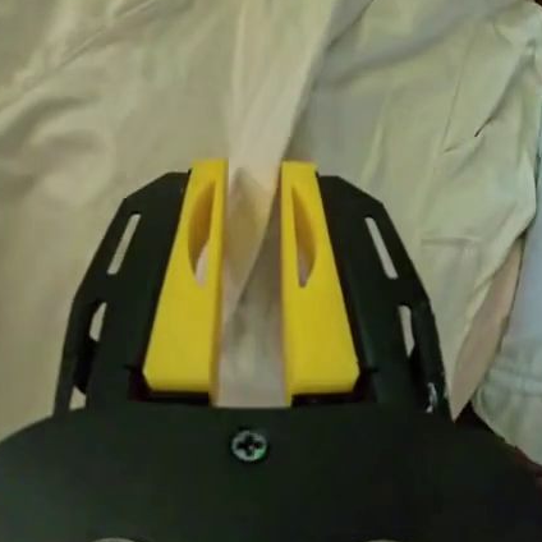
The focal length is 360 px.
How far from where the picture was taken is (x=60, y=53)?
0.128 meters

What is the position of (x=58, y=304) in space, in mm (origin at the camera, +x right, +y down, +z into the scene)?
(-96, 20, 152)

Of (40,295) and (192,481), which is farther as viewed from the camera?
(40,295)

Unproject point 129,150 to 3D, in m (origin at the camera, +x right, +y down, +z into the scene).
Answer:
(-0.064, -0.052, 0.147)

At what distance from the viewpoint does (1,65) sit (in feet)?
0.396

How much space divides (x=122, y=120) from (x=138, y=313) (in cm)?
10.9

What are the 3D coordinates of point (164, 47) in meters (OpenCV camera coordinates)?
(-0.052, -0.104, 0.144)

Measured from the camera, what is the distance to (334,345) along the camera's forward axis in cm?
7.6

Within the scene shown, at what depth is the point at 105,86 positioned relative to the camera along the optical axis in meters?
0.139

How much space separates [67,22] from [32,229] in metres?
0.101

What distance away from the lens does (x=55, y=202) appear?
145 millimetres

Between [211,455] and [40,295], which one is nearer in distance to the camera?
[211,455]

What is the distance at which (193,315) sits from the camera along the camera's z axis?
7.7cm

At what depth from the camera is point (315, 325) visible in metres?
0.078

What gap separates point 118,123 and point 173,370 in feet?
0.403

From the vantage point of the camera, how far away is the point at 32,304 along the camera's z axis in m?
0.149

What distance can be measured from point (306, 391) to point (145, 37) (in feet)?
0.538

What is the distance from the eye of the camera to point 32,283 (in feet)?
0.481

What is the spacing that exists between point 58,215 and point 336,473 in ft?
0.495

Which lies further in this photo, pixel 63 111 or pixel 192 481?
pixel 63 111
